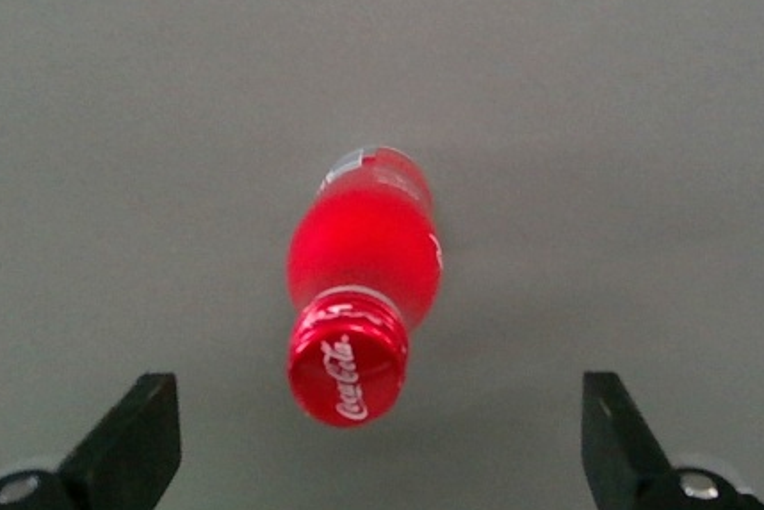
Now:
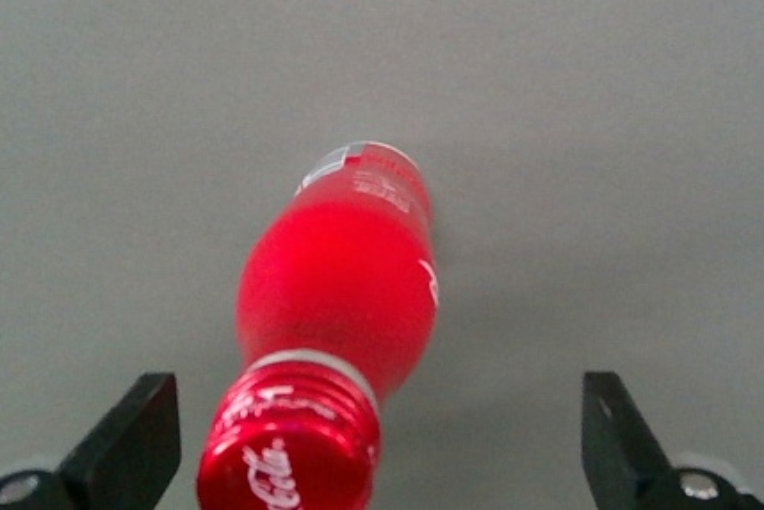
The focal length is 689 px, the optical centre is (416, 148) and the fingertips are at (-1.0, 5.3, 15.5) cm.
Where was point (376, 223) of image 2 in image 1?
[394, 206]
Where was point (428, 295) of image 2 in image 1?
[436, 261]
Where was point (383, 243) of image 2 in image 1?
[401, 220]
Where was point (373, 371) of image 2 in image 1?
[402, 306]
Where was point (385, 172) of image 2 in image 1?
[396, 169]
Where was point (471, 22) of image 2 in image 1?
[465, 36]
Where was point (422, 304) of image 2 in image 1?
[433, 267]
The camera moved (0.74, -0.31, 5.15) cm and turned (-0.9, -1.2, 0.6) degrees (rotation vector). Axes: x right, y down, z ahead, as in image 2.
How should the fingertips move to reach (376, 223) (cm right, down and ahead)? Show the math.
In image 1: (394, 206)
Lens distortion: small
Without the rotation = (394, 206) rotated by (0.9, 1.2, -0.6) degrees = (409, 195)
Parallax in x = 409 − 376 = 33 px
Pixels from centre = 409 − 416 = -7 px
Depth = (focal length × move right − pixels from centre × move ahead) / parallax = (689 × 0.74 − (-7) × 5.15) / 33 = (509.86 − (-36.05)) / 33 = 545.91 / 33 = 16.5 cm
Right of the camera = (x − centre x) × depth / focal length = (376 − 416) × 16.5 / 689 = -1.0 cm
Down from the camera = (y − centre y) × depth / focal length = (223 − 148) × 16.5 / 689 = 1.8 cm
Offset = (right, down, depth) − fingertips = (-1.0, 1.8, 16.5) − (-1.0, 5.3, 15.5) = (0.0, -3.5, 1.0) cm
Between the fingers? no
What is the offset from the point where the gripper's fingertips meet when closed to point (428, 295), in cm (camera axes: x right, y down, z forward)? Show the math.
In image 1: (436, 261)
Lens distortion: small
Without the rotation = (436, 261) rotated by (0.9, 1.2, -0.6) degrees = (452, 250)
Parallax in y = 250 − 295 = -45 px
Pixels from centre = 250 − 148 = 102 px
Depth = (focal length × move down − pixels from centre × move ahead) / parallax = (689 × (-0.31) − 102 × 5.15) / (-45) = (-213.59 − 525.3) / (-45) = -738.89 / (-45) = 16.4 cm
Right of the camera = (x − centre x) × depth / focal length = (428 − 416) × 16.4 / 689 = 0.3 cm
Down from the camera = (y − centre y) × depth / focal length = (295 − 148) × 16.4 / 689 = 3.5 cm
Offset = (right, down, depth) − fingertips = (0.3, 3.5, 16.4) − (-1.0, 5.3, 15.5) = (1.3, -1.8, 0.9) cm
Between the fingers? maybe
